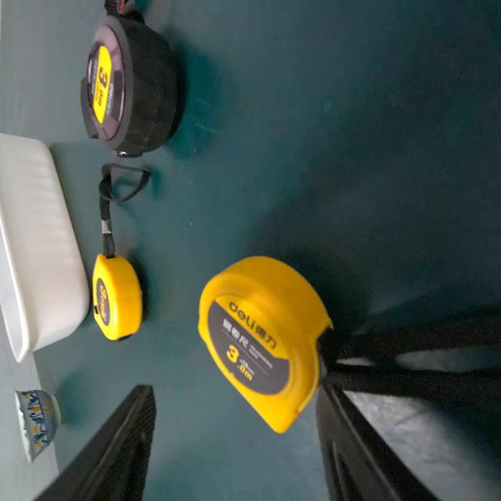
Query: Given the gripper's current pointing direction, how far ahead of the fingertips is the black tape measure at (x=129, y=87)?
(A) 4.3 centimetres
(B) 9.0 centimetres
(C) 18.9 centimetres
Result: B
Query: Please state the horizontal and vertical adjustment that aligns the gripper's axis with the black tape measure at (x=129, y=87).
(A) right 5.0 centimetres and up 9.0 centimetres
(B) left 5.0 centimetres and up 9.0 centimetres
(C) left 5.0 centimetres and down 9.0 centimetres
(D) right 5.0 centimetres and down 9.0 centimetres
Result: B
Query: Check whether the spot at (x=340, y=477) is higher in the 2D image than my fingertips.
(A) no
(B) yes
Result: A
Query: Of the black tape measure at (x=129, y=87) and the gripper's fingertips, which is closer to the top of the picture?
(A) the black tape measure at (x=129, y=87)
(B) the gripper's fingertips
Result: A
